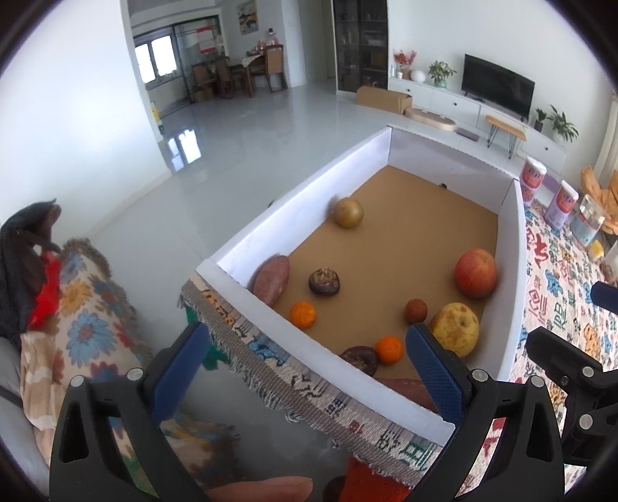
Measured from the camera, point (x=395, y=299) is 0.29 m away.
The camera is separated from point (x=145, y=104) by 1.87 m.
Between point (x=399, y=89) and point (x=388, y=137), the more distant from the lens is point (x=399, y=89).
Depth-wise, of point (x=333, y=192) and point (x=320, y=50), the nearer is point (x=333, y=192).
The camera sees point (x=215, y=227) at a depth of 1.23 m.
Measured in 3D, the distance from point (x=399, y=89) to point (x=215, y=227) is 2.64 m.
